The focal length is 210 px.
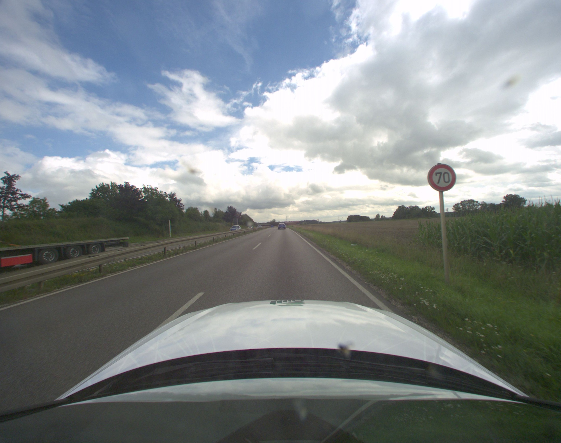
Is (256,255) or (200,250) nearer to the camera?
(256,255)

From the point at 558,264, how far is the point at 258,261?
8.34 metres

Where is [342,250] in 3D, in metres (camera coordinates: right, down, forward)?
(2.79, 1.44, 10.03)

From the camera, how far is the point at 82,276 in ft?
21.0

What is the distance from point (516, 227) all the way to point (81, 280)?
44.6 ft

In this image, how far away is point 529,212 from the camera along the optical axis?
23.5 feet

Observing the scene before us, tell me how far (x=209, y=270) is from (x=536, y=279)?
842cm

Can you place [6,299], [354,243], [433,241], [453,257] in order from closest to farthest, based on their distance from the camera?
[6,299] < [453,257] < [433,241] < [354,243]

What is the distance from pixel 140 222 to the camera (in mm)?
39856

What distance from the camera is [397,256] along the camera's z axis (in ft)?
32.0

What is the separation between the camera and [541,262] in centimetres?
555

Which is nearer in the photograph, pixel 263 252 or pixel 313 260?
pixel 313 260

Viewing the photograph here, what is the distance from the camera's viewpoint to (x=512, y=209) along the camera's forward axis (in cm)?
897

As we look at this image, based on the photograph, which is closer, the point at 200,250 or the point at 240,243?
the point at 200,250

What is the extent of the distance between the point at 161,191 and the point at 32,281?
39.8m

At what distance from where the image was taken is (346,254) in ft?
30.4

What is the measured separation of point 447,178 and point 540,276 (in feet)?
10.3

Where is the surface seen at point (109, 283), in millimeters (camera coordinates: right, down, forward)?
(-4888, 1738, 5866)

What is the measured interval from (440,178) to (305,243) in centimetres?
1110

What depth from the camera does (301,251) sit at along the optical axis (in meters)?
11.1

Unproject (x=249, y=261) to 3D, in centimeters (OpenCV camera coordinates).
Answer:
(-141, 164, 853)

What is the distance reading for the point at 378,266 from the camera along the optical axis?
6093 millimetres

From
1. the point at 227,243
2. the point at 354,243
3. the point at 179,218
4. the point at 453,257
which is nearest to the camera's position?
the point at 453,257
